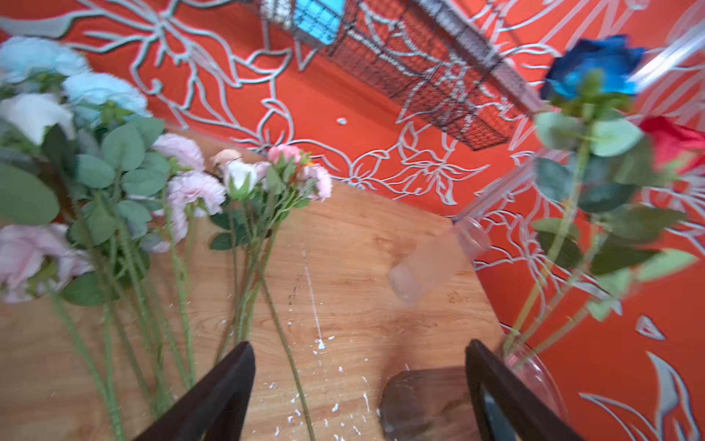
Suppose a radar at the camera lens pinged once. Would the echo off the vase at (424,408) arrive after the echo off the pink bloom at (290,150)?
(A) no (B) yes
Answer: A
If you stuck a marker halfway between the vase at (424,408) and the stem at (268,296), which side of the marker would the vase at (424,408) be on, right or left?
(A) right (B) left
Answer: A
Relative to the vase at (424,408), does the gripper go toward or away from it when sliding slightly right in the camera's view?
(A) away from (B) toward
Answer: B
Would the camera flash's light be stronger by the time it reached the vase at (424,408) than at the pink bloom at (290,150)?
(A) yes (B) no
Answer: A
